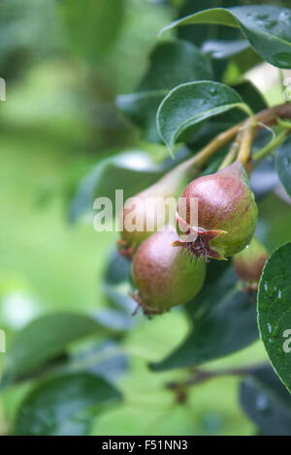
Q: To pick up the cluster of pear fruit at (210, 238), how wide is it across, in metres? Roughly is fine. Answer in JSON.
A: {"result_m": 0.05}
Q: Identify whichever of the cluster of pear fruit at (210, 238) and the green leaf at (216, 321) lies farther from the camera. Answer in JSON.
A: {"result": "green leaf"}
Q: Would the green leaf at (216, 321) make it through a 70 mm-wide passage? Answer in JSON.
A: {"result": true}
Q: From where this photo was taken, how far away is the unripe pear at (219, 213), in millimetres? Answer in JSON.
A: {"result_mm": 259}
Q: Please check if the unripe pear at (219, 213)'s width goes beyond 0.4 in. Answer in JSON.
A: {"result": true}
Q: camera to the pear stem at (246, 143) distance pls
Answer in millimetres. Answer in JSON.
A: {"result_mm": 284}
